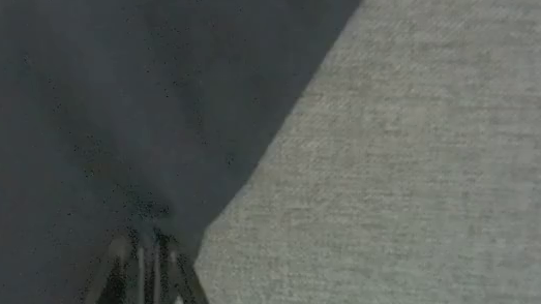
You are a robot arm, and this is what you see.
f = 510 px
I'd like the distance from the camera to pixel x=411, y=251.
The range from the camera to pixel x=411, y=251 is 112mm.
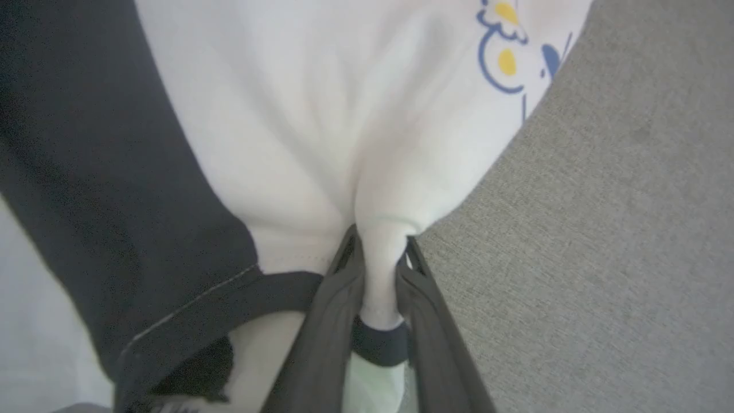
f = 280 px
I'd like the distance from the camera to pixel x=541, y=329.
The range from the camera to pixel x=541, y=329 is 116mm.
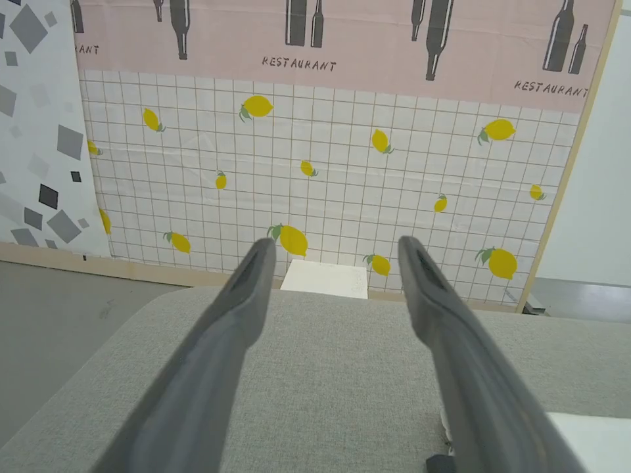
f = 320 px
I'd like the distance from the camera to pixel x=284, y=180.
The range from the camera to pixel x=284, y=180 is 867mm.
